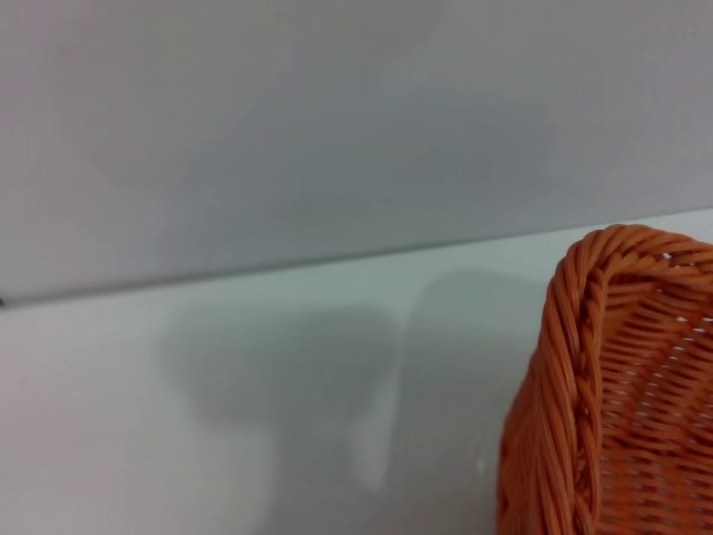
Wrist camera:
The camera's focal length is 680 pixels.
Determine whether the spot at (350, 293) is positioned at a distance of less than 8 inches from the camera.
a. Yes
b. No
b.
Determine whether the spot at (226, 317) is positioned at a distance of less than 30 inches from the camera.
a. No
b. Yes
b.
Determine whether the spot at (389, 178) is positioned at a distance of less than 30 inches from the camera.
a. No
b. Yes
b.
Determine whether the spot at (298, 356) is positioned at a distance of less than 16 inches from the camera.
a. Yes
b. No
a.
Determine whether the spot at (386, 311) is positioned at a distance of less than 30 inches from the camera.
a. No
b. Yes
b.
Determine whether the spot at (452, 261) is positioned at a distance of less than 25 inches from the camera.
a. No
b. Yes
b.
